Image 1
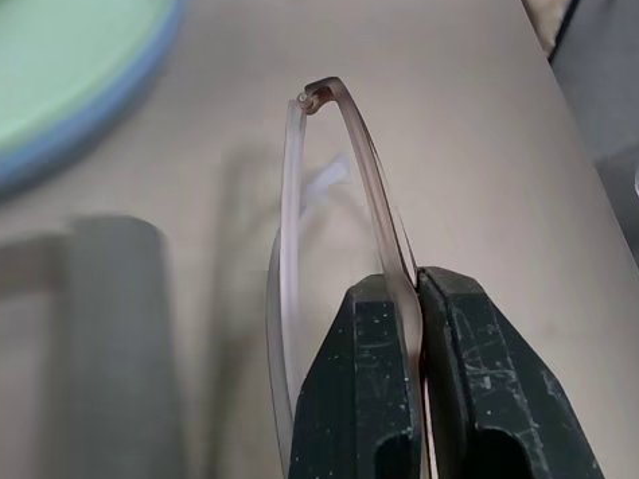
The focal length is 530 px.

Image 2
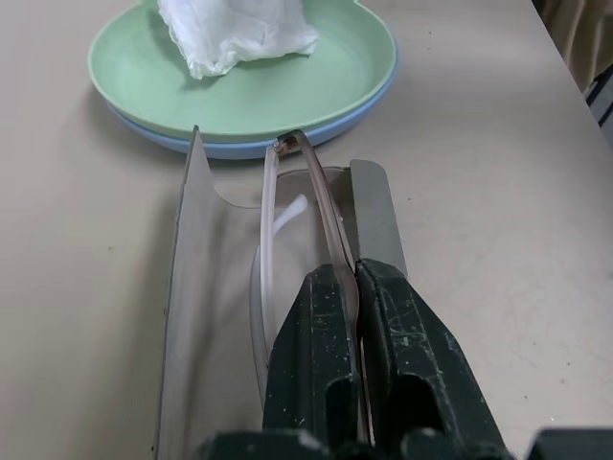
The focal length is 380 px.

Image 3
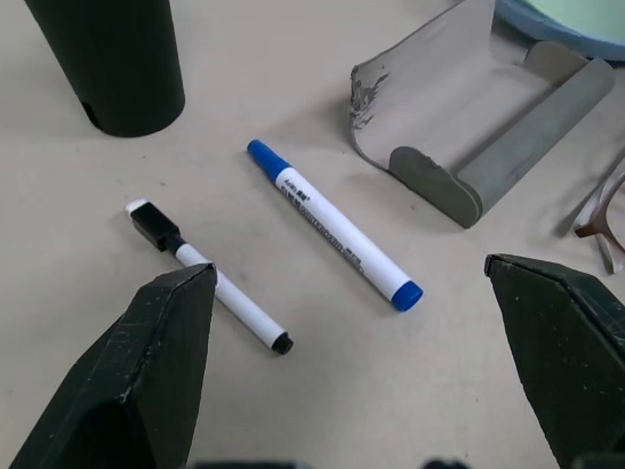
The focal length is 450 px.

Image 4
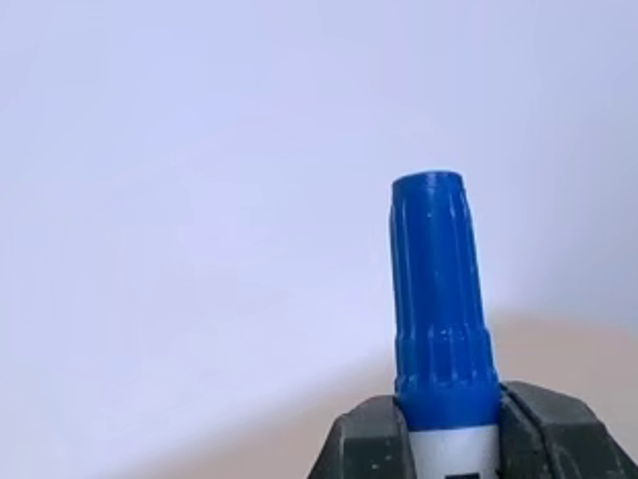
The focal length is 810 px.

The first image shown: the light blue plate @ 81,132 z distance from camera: 16.4 cm
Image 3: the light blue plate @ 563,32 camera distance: 30.2 cm
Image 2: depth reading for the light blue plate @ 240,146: 18.6 cm
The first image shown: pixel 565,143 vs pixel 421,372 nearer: pixel 421,372
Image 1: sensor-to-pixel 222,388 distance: 13.0 cm
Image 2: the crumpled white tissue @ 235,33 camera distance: 25.6 cm
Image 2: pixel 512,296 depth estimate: 15.9 cm
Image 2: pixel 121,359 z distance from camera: 14.5 cm
